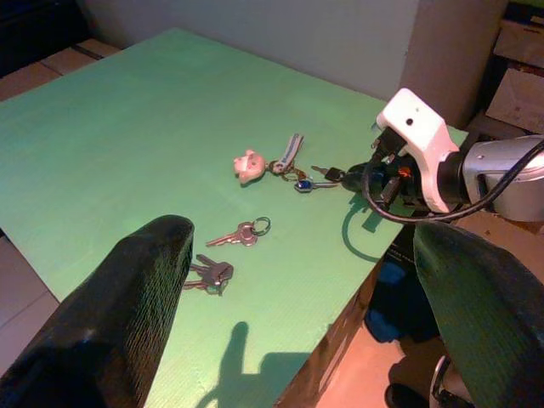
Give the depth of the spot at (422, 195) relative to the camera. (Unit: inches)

12.1 in

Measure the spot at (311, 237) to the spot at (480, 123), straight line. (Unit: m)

0.786 m

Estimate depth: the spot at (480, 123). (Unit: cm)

90.1 cm

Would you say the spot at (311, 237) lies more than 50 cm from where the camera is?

no

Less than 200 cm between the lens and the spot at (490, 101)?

yes

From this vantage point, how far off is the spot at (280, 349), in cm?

28.6 cm

